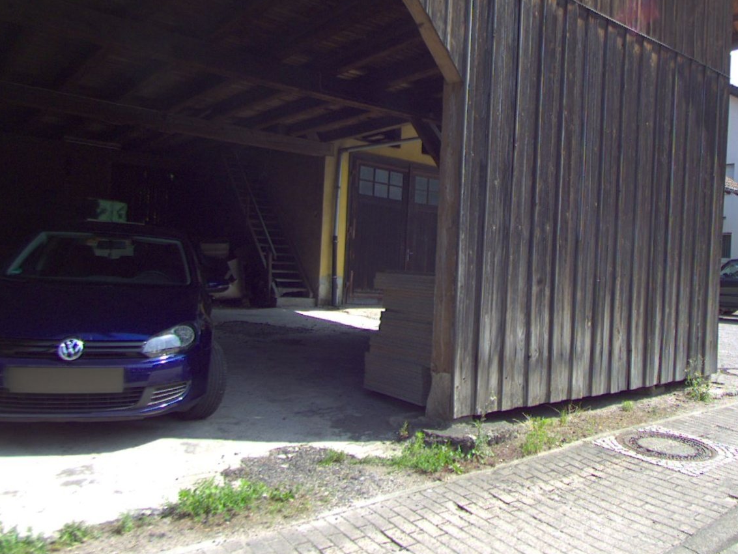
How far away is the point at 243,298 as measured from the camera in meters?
14.6

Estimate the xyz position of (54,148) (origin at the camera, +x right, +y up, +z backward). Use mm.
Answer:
(-7548, 2998, -16347)

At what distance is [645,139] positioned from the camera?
6.28 metres

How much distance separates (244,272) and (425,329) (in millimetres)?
10816

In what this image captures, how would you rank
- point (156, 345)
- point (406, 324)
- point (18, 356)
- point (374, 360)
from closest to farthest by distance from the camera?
1. point (18, 356)
2. point (156, 345)
3. point (406, 324)
4. point (374, 360)

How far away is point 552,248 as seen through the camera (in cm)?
552

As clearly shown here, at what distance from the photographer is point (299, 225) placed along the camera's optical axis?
15.5 m

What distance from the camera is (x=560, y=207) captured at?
553cm

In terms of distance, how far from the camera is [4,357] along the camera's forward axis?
4135 mm

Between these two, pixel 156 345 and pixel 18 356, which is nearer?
pixel 18 356

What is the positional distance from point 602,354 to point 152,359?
13.0ft

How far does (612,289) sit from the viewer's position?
6.06m

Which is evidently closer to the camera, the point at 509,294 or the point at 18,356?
the point at 18,356

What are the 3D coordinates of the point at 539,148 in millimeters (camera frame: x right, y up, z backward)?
(1444, 1045, -5371)

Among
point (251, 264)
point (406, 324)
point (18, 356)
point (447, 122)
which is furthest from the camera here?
point (251, 264)

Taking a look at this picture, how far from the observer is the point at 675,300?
6.65 meters

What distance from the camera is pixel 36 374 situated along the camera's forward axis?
4.24 m

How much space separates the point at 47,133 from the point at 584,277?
15.3 metres

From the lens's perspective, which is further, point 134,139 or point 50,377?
point 134,139

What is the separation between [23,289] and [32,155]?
13.2 metres

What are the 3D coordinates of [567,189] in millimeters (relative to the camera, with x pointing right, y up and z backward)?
(1752, 747, -5580)

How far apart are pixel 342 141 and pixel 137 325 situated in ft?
35.6

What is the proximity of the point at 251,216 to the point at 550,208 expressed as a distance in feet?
40.1
